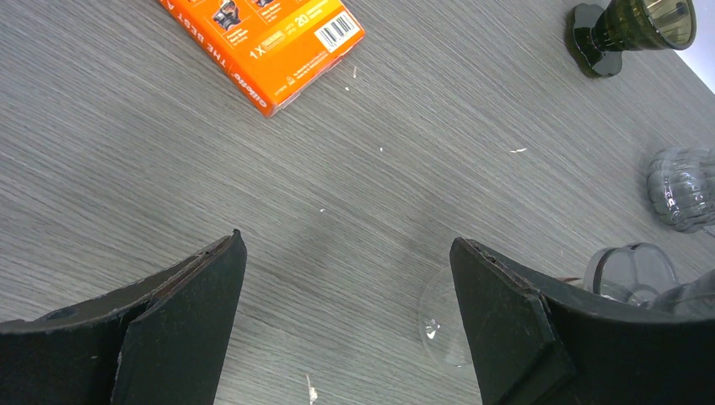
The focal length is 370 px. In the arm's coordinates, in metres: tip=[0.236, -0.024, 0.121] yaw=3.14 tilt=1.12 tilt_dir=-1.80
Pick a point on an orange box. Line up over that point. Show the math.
Orange box: at (276, 41)
Where the gripper would land: (281, 259)
Gap right in the image ≈ -0.016 m
Gap up in the image ≈ 0.146 m
Image right, in the arm's axes = (cos(yaw), sin(yaw)) = (cos(3.14), sin(3.14)) = (-1.000, 0.002)
Image up, in the arm's axes = (-sin(yaw), cos(yaw)) = (-0.002, -1.000)
Move = gap right * image right + gap up * image up = -0.016 * (-1.000, 0.002) + 0.146 * (-0.002, -1.000) = (0.016, -0.146) m
Target = tip + move = (0.236, -0.024) + (0.016, -0.146) = (0.252, -0.170) m
Distance to move = sqrt(0.016^2 + (-0.146)^2) = 0.147 m
Lined up already (within 0.02 m)? 0.147 >= 0.02, so no
